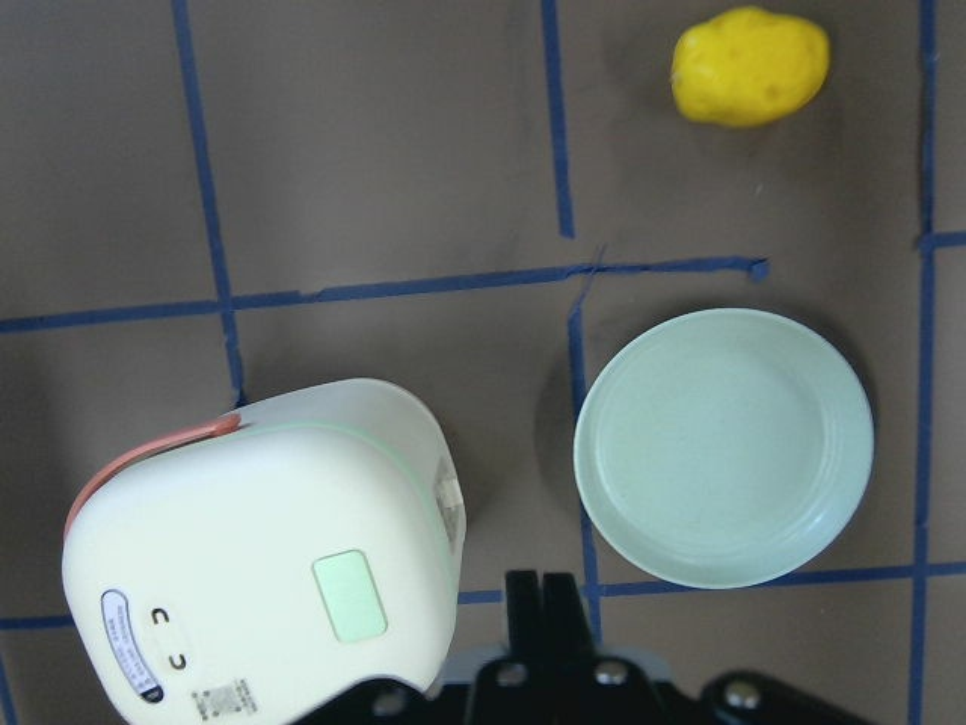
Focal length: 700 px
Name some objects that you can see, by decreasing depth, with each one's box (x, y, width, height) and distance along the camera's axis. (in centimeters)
1. light green plate: [574, 308, 300, 281]; 49.0 cm
2. yellow toy potato: [672, 6, 158, 121]; 39.8 cm
3. white toy toaster: [63, 379, 402, 346]; 33.0 cm

